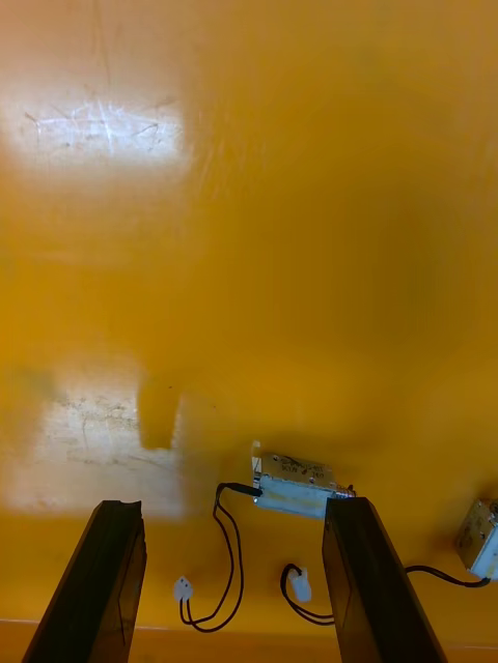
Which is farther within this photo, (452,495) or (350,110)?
(452,495)

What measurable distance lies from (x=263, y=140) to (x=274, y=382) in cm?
5.9

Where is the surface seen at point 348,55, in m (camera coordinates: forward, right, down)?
(0.081, 0.022, -0.053)

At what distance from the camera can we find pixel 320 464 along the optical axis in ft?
0.382

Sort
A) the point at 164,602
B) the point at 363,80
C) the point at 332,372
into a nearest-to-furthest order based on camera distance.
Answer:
the point at 363,80 → the point at 332,372 → the point at 164,602

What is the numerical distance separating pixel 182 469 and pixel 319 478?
0.128ft

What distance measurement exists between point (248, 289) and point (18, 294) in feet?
0.187

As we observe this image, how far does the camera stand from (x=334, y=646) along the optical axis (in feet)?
0.468

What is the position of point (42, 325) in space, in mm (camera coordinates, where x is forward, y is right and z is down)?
(103, -50, 1)

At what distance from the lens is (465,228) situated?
0.092m

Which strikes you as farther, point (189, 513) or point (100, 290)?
point (189, 513)

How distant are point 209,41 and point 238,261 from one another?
45mm

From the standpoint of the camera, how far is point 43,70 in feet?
0.272

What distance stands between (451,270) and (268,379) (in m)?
0.052

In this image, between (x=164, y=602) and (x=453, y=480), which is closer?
(x=453, y=480)

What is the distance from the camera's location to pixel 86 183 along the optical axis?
9.1cm

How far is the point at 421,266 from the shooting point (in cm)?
9.6

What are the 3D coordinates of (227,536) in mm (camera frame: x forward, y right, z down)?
(127, -4, 68)

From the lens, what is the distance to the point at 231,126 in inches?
3.39

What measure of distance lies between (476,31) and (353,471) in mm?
109

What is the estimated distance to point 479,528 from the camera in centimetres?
11.8

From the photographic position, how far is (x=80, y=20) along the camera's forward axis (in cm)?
8.0

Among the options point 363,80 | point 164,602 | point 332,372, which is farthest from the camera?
point 164,602
